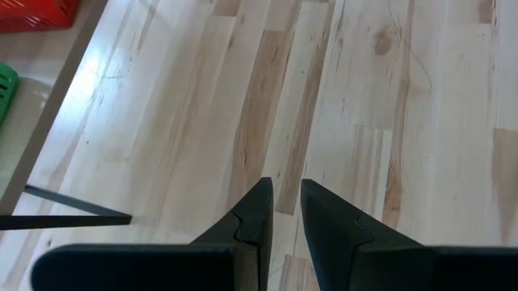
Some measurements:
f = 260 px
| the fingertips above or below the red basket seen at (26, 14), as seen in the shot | below |
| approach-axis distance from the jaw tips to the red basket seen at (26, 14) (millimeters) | 124 |
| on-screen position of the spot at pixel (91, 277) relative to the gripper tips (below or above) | below |
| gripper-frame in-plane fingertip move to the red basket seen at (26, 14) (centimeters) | left by 19.0, then up by 8.3 |
